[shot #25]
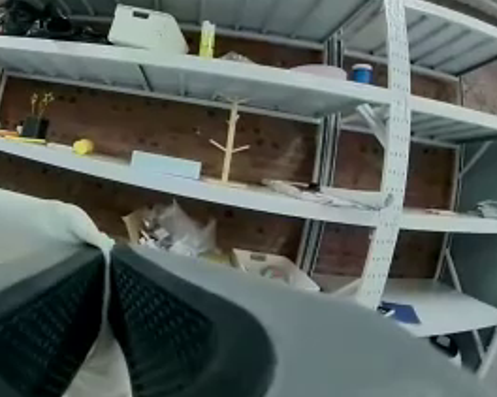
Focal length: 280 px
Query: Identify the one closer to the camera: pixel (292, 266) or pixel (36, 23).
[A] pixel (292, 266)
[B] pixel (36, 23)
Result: B
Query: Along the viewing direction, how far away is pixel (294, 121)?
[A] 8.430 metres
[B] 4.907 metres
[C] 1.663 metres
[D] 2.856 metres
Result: C
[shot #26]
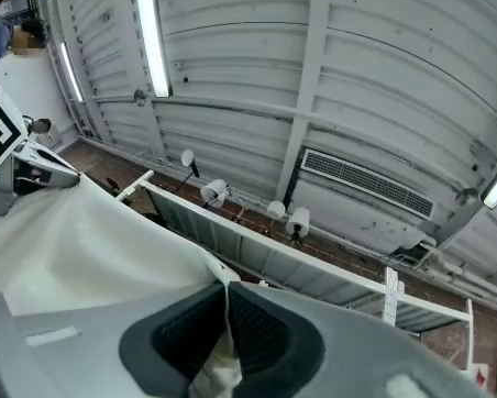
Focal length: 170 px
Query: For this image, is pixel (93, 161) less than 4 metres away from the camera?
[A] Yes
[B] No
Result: A
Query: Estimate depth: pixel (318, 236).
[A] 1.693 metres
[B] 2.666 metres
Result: A
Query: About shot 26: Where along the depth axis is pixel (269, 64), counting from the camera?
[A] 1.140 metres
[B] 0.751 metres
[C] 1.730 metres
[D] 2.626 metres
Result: A
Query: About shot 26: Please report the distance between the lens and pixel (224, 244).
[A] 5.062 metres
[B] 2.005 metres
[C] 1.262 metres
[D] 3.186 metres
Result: C
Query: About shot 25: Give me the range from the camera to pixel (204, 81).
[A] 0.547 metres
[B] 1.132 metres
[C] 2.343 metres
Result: B
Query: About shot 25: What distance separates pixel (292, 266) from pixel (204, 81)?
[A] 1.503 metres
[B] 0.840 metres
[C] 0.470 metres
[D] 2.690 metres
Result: B
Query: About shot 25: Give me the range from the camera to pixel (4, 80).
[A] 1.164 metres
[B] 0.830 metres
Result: A
